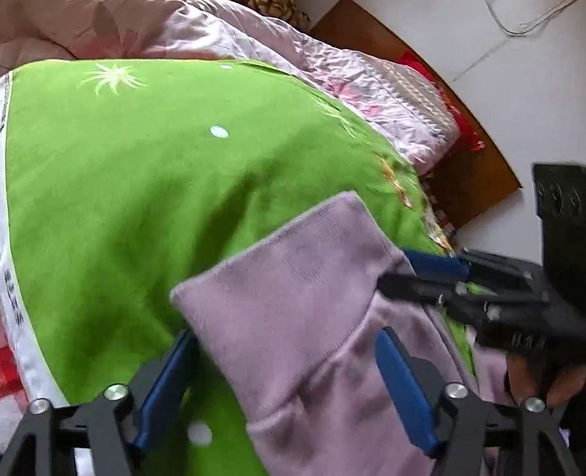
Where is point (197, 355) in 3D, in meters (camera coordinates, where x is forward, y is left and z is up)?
(0.106, 0.038, -0.046)

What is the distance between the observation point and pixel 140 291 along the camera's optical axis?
0.332 feet

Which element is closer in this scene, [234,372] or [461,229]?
[234,372]

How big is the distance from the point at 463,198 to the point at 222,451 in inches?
62.17

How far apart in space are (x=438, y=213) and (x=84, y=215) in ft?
4.728

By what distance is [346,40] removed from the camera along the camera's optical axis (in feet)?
4.677

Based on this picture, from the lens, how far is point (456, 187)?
1.354 meters

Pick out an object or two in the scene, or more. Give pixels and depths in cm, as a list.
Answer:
- green cartoon-print blanket (137, 192): 11.8 cm

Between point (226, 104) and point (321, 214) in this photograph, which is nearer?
point (321, 214)

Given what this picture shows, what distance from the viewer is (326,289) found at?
140 millimetres

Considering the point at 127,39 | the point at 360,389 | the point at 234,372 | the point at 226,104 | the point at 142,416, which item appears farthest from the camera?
the point at 127,39

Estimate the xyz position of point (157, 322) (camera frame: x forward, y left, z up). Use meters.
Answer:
(0.100, 0.051, -0.031)

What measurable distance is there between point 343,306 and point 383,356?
4.0 centimetres

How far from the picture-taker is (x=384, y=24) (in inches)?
52.17

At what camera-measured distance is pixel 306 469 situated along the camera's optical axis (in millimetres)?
93

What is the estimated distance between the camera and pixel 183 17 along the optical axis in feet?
1.065

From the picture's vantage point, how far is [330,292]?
0.462 feet

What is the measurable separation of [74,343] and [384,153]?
0.304 meters
